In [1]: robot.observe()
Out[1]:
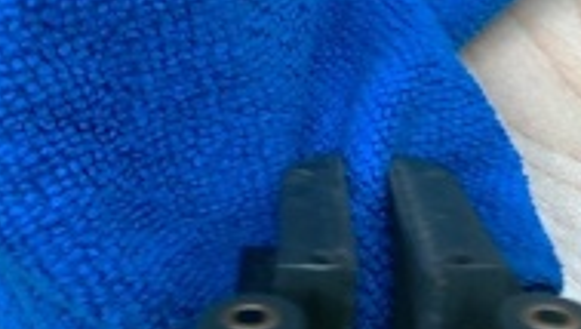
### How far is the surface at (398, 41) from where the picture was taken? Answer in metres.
about 0.098 metres

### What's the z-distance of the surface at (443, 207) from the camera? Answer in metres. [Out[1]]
about 0.084 metres

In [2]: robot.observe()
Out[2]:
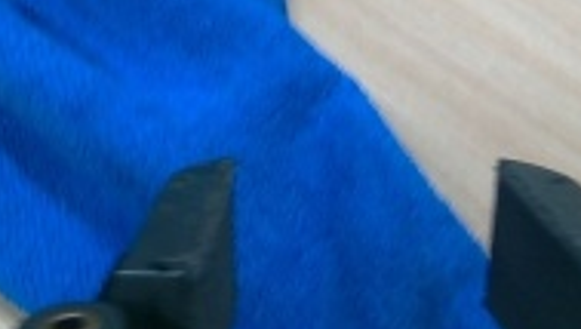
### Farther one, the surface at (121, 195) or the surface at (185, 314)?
the surface at (121, 195)

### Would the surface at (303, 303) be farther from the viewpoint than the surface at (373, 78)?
no

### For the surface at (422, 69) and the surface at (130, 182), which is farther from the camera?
the surface at (422, 69)

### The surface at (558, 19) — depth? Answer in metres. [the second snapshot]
about 0.214 metres

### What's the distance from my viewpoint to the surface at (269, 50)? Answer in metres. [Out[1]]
about 0.089 metres

